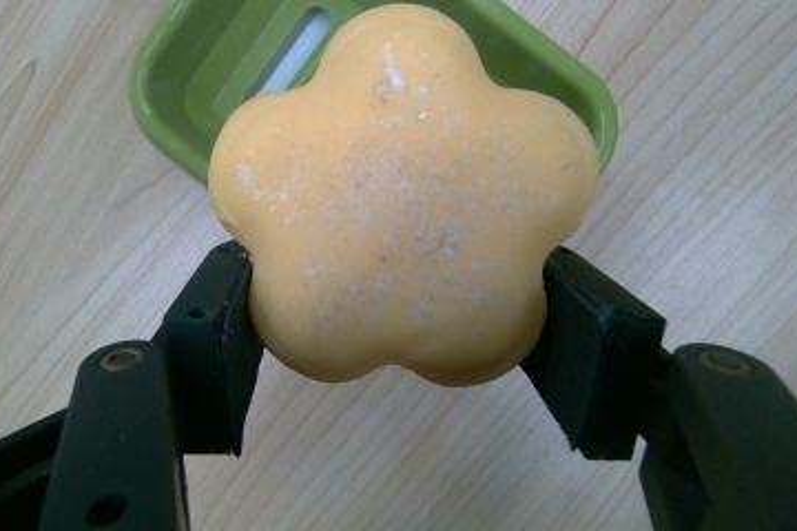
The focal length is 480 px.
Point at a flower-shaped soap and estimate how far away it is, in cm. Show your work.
Position in the image: (401, 173)
Edges: (250, 102), (541, 323)
Span in the image = √((541 − 250)² + (323 − 102)²) = 365 px
Real span ≈ 6.3 cm
Depth = focal length × real span / span in the image = 480 × 6.3 / 365 = 8.3 cm
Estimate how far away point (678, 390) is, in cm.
6.6
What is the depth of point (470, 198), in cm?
7.6
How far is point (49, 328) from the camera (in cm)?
19.1
